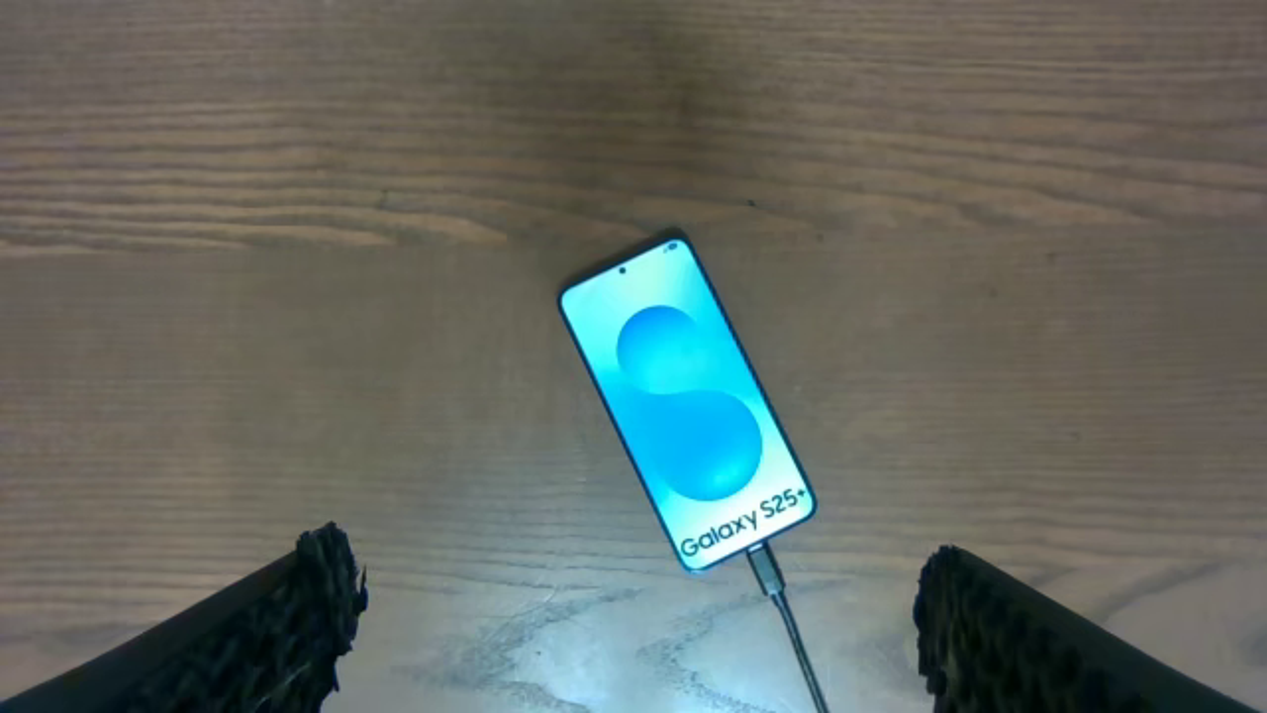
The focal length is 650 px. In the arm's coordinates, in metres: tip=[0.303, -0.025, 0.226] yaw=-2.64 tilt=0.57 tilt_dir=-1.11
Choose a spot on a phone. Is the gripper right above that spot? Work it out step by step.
Phone: at (719, 468)
Spot straight below the gripper: (626, 474)
Error right in the picture: about 0.047 m
Error up in the picture: about 0.004 m
Picture right, in the arm's axes = (cos(yaw), sin(yaw)) = (cos(-2.64), sin(-2.64)) = (-0.877, -0.481)
Picture up, in the arm's axes = (-sin(yaw), cos(yaw)) = (0.481, -0.877)
Move = error right * picture right + error up * picture up = 0.047 * (-0.877, -0.481) + 0.004 * (0.481, -0.877) = (-0.039, -0.026) m
New position = tip + move = (0.303, -0.025) + (-0.039, -0.026) = (0.264, -0.051) m
Length of the move = sqrt((-0.039)^2 + (-0.026)^2) = 0.047 m
Lined up (within 0.02 m)? 0.047 >= 0.02, so no
